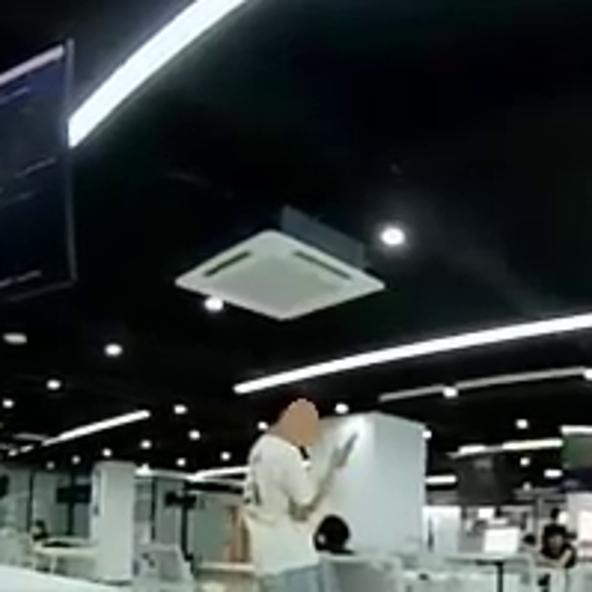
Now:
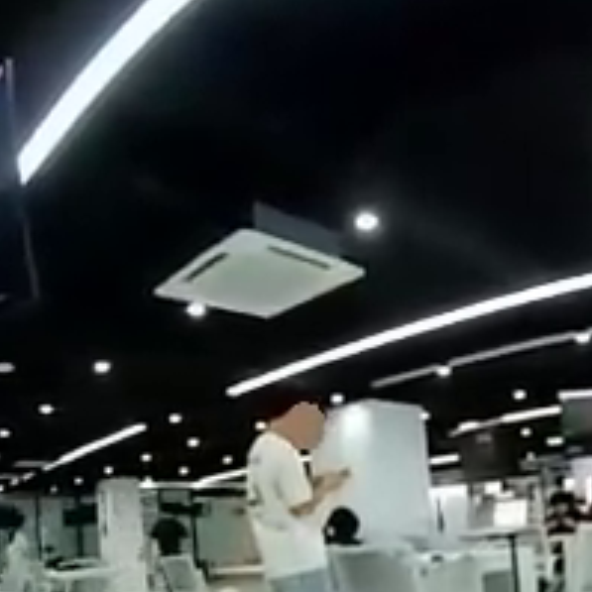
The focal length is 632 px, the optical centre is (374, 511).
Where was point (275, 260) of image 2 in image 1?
[297, 264]
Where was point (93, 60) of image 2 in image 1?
[144, 47]
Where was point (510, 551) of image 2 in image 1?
[496, 578]
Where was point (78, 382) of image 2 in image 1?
[88, 362]
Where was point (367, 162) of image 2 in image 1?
[396, 180]
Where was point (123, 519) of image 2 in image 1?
[116, 502]
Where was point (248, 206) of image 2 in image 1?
[277, 209]
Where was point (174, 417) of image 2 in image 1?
[178, 408]
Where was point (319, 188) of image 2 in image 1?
[348, 200]
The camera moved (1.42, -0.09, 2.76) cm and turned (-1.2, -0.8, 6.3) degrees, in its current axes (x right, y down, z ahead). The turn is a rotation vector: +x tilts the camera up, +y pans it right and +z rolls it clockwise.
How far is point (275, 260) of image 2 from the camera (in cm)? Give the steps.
Match in image 1: (297, 264)
Lens distortion: too large to triangulate
Depth: about 338.7 cm
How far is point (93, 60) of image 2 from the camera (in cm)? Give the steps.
Match in image 1: (144, 47)
Lens distortion: too large to triangulate
Depth: about 153.2 cm
